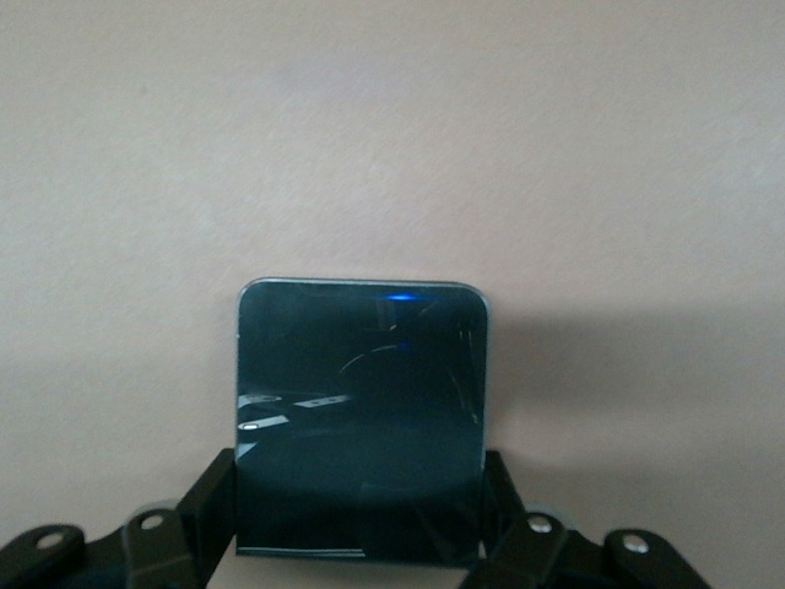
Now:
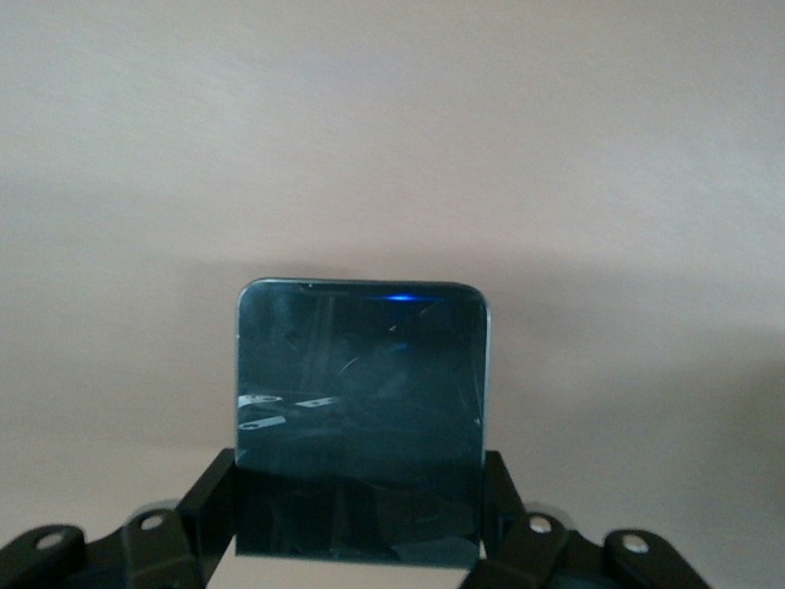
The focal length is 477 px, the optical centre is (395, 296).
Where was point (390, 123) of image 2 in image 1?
out of view
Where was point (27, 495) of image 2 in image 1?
[757, 486]
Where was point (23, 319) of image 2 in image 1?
[722, 218]
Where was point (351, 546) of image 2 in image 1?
moved
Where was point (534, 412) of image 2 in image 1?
out of view
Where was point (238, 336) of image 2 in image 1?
moved
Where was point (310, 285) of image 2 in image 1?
moved
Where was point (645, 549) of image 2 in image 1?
on the gripper
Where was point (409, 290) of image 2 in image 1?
moved
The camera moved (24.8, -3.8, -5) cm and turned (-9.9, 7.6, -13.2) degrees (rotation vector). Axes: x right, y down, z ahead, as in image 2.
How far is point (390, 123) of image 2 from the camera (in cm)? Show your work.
Match in image 1: out of view, so can't triangulate
Depth by eye ≈ 19.3 cm
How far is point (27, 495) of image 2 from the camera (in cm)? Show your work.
Match in image 1: (757, 486)
Lens distortion: small
Without the rotation = (757, 486) rotated by (9.9, -7.6, 13.2) degrees = (613, 445)
Shift in x = 613 − 27 = 586 px
Pixels from centre = 613 − 395 = 218 px
Depth = (focal length × move right − pixels from centre × move ahead) ÷ shift = (477 × 24.8 − 218 × (-5)) ÷ 586 = (11829.6 − (-1090)) ÷ 586 = 12919.6 ÷ 586 = 22.0 cm
